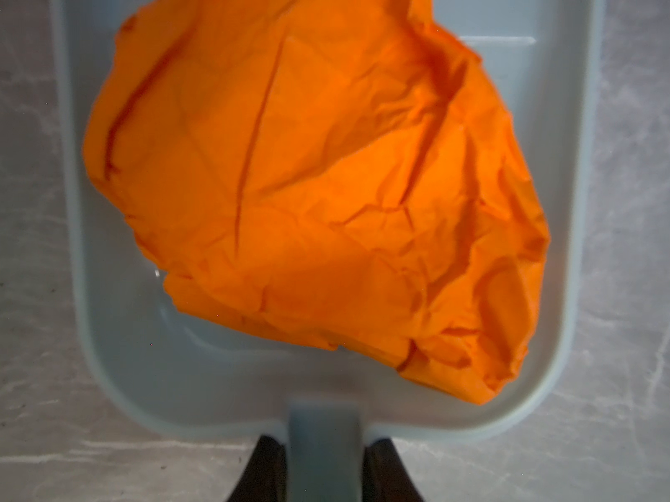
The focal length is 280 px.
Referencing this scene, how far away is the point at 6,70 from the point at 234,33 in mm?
72

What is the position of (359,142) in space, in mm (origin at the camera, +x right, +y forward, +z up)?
(5, 62, 22)

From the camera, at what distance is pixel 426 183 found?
0.064m

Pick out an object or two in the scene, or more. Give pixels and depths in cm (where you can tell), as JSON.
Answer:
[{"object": "pale blue-grey dustpan", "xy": [193, 369]}, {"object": "crumpled orange paper scrap", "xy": [314, 195], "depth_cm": 6.3}]

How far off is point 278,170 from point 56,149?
0.072m

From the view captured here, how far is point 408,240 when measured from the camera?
67 millimetres

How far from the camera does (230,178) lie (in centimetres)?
6.2

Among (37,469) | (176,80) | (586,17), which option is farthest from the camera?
(37,469)

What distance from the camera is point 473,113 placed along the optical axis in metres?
0.062

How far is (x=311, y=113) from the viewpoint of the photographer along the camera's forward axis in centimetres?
6.1

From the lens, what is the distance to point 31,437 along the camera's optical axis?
0.098 metres

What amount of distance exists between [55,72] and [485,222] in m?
0.119

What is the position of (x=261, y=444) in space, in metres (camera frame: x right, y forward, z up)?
(-0.020, 0.074, -0.048)

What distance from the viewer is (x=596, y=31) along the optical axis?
0.265 ft

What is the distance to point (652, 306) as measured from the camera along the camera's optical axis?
0.100m

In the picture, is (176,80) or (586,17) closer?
(176,80)

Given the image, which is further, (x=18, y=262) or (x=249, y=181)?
(x=18, y=262)

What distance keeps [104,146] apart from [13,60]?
51 millimetres
